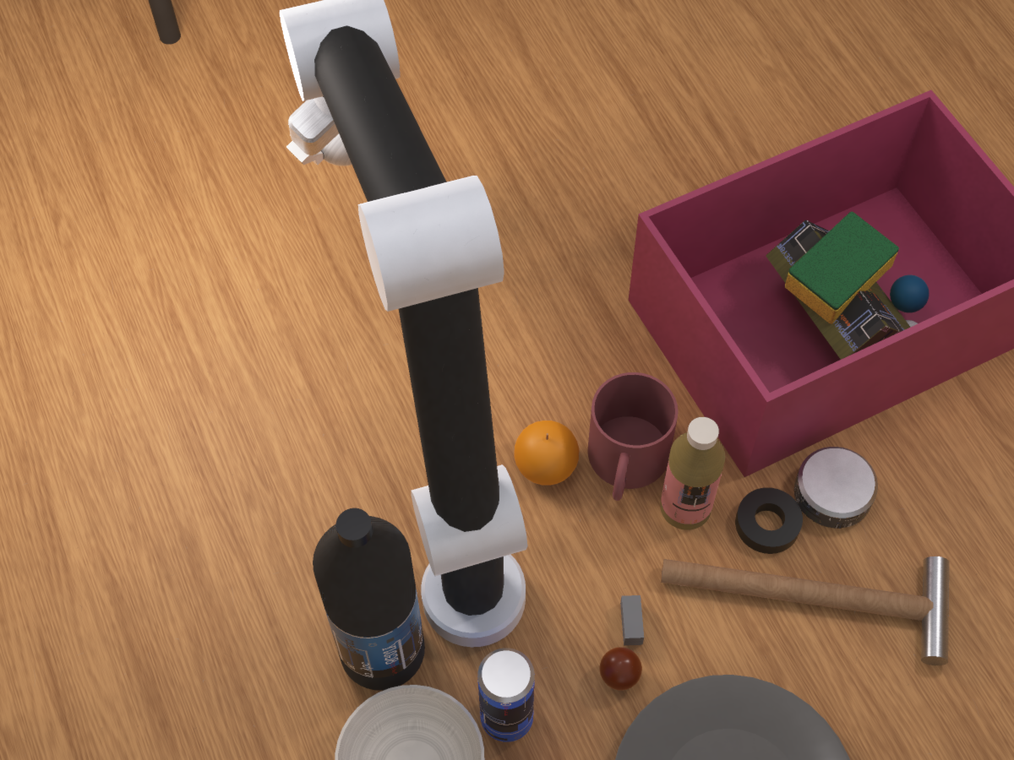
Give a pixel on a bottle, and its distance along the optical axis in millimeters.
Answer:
(693, 475), 1487 millimeters

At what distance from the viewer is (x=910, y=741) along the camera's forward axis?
4.852 feet

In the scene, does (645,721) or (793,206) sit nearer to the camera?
(645,721)

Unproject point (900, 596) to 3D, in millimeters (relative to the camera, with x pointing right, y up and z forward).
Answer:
(405, -223, 1530)

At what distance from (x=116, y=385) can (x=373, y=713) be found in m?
0.502

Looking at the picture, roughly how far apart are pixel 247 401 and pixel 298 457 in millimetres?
95

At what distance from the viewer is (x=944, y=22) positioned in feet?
6.421

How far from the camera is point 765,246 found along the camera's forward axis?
1.776 metres

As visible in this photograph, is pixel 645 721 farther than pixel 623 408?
No

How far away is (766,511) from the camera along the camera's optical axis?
63.21 inches

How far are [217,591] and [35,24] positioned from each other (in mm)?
864

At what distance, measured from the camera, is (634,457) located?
5.099 ft

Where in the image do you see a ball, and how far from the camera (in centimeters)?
(620, 668), 147.5 centimeters

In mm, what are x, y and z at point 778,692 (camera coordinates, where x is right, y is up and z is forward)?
(272, -313, 1486)

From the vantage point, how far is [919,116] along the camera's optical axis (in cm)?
169.9

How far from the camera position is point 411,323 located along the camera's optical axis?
1.137 meters

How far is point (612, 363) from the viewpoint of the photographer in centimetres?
169.9

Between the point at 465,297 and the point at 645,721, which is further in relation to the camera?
the point at 645,721

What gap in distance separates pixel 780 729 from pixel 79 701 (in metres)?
0.707
